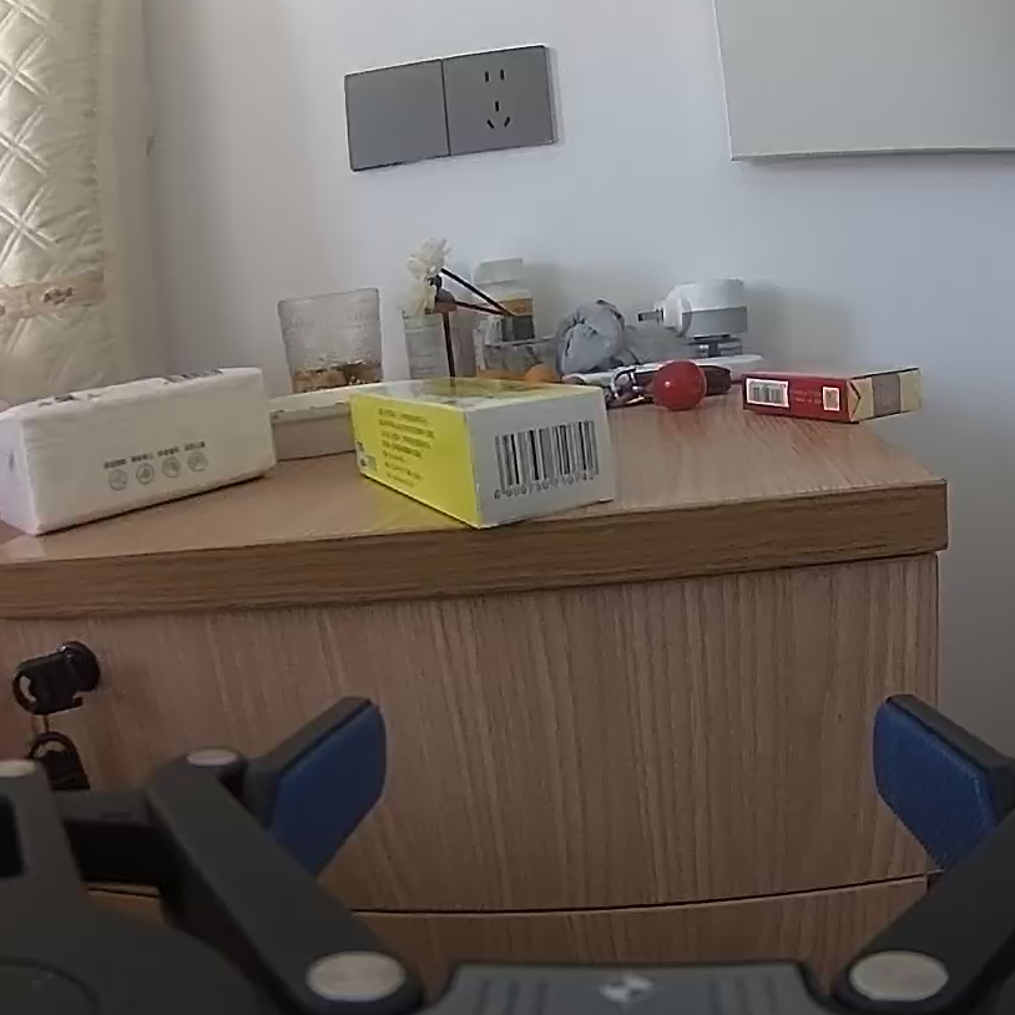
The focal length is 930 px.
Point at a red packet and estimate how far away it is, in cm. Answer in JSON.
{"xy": [816, 395], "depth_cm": 44.5}
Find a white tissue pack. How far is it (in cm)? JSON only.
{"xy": [130, 448], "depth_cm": 38.6}
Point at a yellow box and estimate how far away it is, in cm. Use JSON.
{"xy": [479, 448], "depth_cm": 29.2}
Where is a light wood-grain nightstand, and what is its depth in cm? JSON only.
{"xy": [616, 703], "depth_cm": 32.9}
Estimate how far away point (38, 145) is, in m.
0.586
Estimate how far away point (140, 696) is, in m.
0.335
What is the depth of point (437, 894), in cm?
35.0
